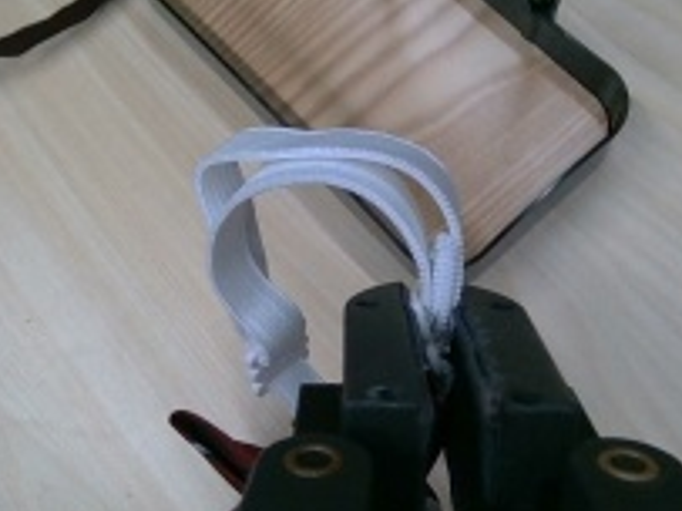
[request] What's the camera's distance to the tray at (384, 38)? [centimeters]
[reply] 29.5 cm
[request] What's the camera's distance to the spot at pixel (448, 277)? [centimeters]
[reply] 9.8 cm
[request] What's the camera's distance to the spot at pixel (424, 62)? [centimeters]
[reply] 29.0 cm
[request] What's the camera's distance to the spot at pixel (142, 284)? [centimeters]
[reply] 29.3 cm
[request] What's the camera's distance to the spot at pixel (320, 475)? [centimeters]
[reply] 6.9 cm
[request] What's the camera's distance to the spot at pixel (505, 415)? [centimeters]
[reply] 7.5 cm
